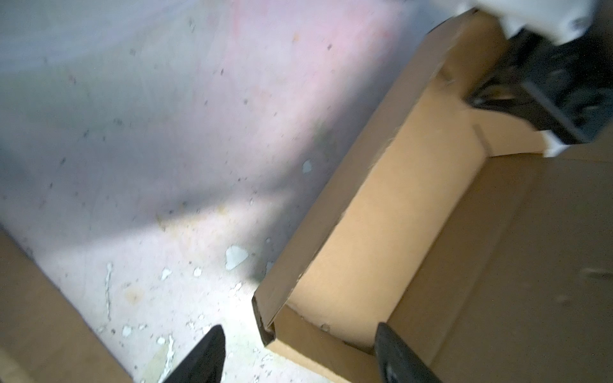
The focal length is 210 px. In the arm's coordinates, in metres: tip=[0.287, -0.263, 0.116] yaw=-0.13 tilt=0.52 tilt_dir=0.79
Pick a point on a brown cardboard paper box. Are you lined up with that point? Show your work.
Brown cardboard paper box: pixel (452, 240)
Where the gripper would land: (256, 263)
Error right in the image ≈ 0.209 m
Error up in the image ≈ 0.011 m
Image right, in the arm's axes = (cos(yaw), sin(yaw)) = (cos(-0.13), sin(-0.13)) = (0.992, -0.130)
Image up, in the arm's axes = (-sin(yaw), cos(yaw)) = (0.130, 0.992)
Move = error right · image right + error up · image up = 0.209 · (0.992, -0.130) + 0.011 · (0.130, 0.992) = (0.209, -0.016) m
New position = tip + move = (0.287, -0.263) + (0.209, -0.016) = (0.496, -0.279) m
Distance to move = √(0.209² + (-0.016)²) = 0.210 m
Lined up (within 0.02 m)? 0.210 ≥ 0.02, so no
